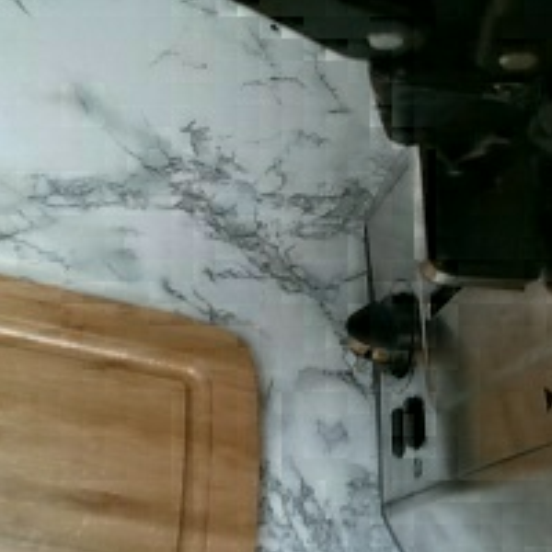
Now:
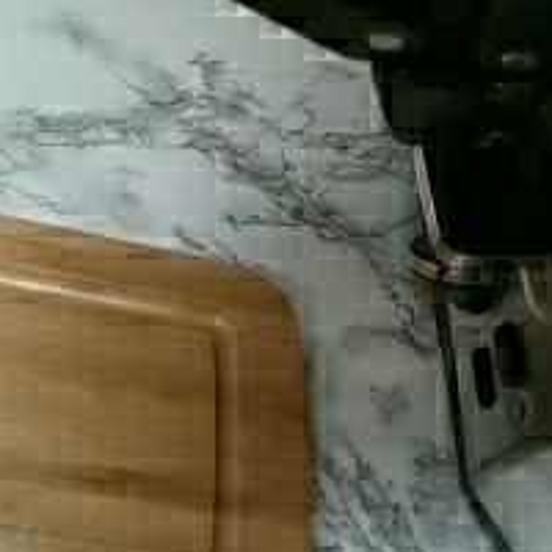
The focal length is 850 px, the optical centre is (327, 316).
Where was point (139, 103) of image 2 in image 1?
[136, 167]
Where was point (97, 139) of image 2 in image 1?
[100, 200]
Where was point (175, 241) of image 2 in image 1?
[161, 293]
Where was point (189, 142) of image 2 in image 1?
[177, 203]
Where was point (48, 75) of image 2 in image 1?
[59, 142]
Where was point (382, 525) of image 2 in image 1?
[317, 536]
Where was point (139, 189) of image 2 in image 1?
[133, 245]
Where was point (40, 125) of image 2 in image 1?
[52, 188]
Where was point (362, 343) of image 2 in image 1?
[313, 383]
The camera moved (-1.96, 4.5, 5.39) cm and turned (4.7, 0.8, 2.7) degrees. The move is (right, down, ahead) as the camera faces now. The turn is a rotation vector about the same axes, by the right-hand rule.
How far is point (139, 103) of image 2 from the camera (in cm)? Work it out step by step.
Same point in image 1: (136, 167)
Lens distortion: small
With the camera's turn undone = (136, 167) rotated by (-4.7, -0.8, -2.7) degrees = (120, 247)
Parallax in y = 247 − 103 = 144 px
Pixels from centre = 247 − 316 = -69 px
Depth = (focal length × move down − pixels from centre × move ahead) ÷ parallax = (850 × 4.5 − (-69) × 5.39) ÷ 144 = (3825 − (-371.91)) ÷ 144 = 4196.91 ÷ 144 = 29.1 cm
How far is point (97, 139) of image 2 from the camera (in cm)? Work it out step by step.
Same point in image 1: (100, 200)
Lens distortion: small
With the camera's turn undone = (100, 200) rotated by (-4.7, -0.8, -2.7) degrees = (85, 281)
Parallax in y = 281 − 139 = 142 px
Pixels from centre = 281 − 316 = -35 px
Depth = (focal length × move down − pixels from centre × move ahead) ÷ parallax = (850 × 4.5 − (-35) × 5.39) ÷ 142 = (3825 − (-188.65)) ÷ 142 = 4013.65 ÷ 142 = 28.3 cm
